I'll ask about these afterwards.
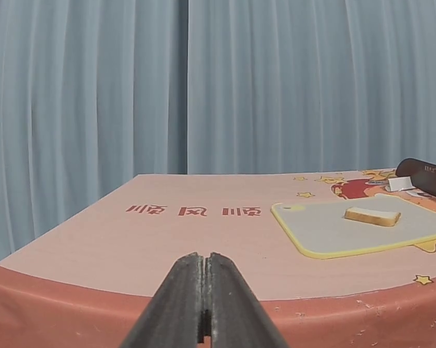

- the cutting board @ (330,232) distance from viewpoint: 35.7 centimetres
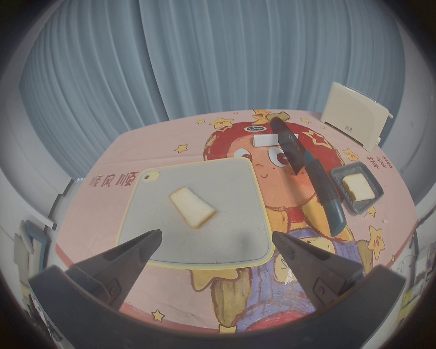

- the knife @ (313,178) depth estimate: 13.4 centimetres
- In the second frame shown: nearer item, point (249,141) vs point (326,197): point (326,197)
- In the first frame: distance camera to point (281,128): 119.5 centimetres
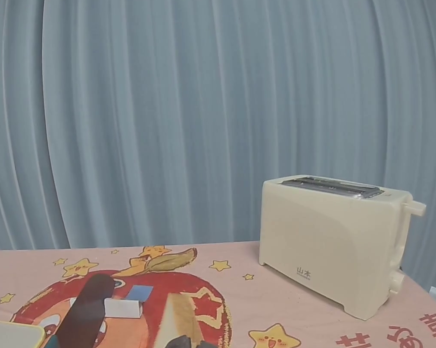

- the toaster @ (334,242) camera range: 26.5 centimetres
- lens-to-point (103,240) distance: 96.9 centimetres
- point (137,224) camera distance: 98.0 centimetres
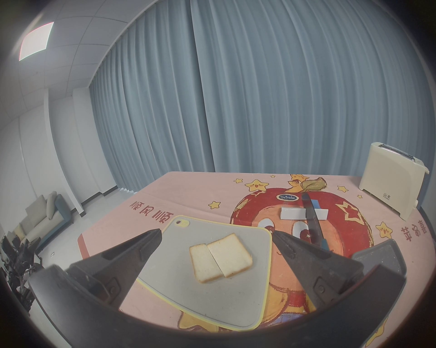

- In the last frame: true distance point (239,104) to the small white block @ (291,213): 84.4 centimetres
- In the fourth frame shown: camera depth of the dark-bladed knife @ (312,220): 17.6 centimetres
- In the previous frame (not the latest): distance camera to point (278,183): 35.9 centimetres
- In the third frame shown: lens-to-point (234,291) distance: 31.5 centimetres
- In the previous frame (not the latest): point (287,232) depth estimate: 33.3 centimetres
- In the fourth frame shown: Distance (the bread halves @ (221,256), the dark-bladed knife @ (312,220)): 18.3 centimetres
